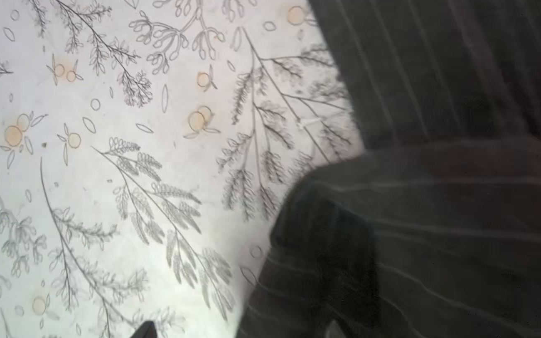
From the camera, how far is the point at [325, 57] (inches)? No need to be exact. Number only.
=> 5
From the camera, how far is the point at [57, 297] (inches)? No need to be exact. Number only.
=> 6
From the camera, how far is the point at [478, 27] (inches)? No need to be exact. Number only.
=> 5
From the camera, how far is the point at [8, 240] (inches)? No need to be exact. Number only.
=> 6
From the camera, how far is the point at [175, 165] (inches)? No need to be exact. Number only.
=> 6
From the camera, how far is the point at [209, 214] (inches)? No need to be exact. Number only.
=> 5
